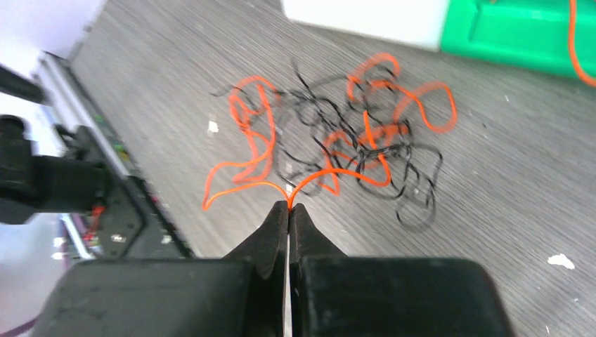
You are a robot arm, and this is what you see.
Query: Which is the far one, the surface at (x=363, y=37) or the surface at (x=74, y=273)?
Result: the surface at (x=363, y=37)
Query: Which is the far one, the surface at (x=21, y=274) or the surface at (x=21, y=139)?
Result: the surface at (x=21, y=274)
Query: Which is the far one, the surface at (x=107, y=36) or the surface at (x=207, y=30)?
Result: the surface at (x=107, y=36)
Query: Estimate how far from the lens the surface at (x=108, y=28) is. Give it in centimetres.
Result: 43 cm
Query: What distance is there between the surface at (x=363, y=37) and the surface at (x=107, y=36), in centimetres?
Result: 38 cm
